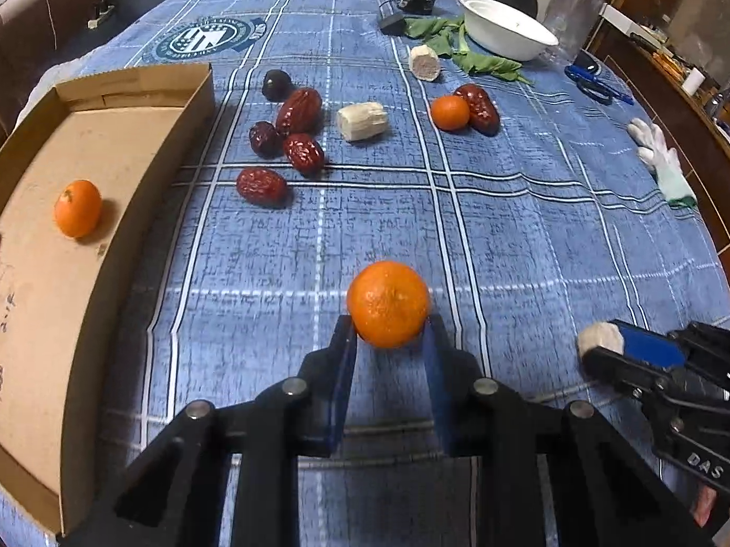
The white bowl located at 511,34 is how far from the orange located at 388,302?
Approximately 369 mm.

